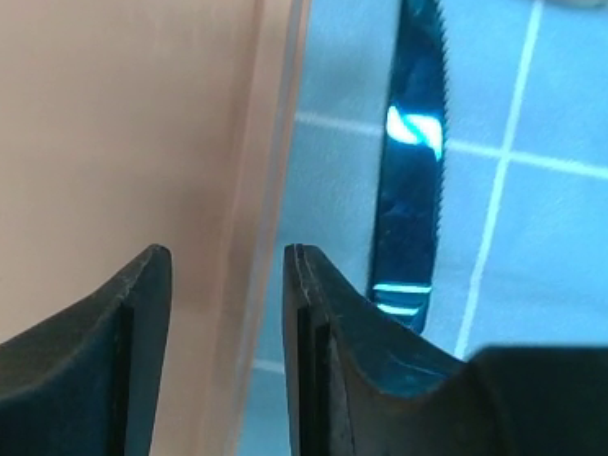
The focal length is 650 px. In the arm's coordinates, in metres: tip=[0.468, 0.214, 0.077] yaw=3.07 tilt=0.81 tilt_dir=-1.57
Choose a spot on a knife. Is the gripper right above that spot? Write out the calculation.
Knife: at (414, 133)
Going straight down, the gripper lands at: (239, 232)
Offset right in the image ≈ 0.053 m
Offset up in the image ≈ 0.029 m
Image right, in the arm's axes = (cos(yaw), sin(yaw)) = (cos(3.07), sin(3.07)) = (-0.997, 0.072)
Image up, in the arm's axes = (-sin(yaw), cos(yaw)) = (-0.072, -0.997)
Move = offset right × image right + offset up × image up = 0.053 × (-0.997, 0.072) + 0.029 × (-0.072, -0.997) = (-0.055, -0.025) m
New position = tip + move = (0.468, 0.214) + (-0.055, -0.025) = (0.413, 0.189) m
Length of the move = √((-0.055)² + (-0.025)²) = 0.060 m
Lined up (within 0.02 m)? 0.060 ≥ 0.02, so no
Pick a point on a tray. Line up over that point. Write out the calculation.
Tray: at (22, 7)
Going straight down, the gripper lands at: (239, 232)
Offset right in the image ≈ -0.062 m
Offset up in the image ≈ 0.065 m
Image right, in the arm's axes = (cos(yaw), sin(yaw)) = (cos(3.07), sin(3.07)) = (-0.997, 0.072)
Image up, in the arm's axes = (-sin(yaw), cos(yaw)) = (-0.072, -0.997)
Move = offset right × image right + offset up × image up = -0.062 × (-0.997, 0.072) + 0.065 × (-0.072, -0.997) = (0.057, -0.069) m
New position = tip + move = (0.468, 0.214) + (0.057, -0.069) = (0.525, 0.145) m
Length of the move = √(0.057² + (-0.069)²) = 0.089 m
Lined up to begin with (within 0.02 m)? 0.089 ≥ 0.02, so no
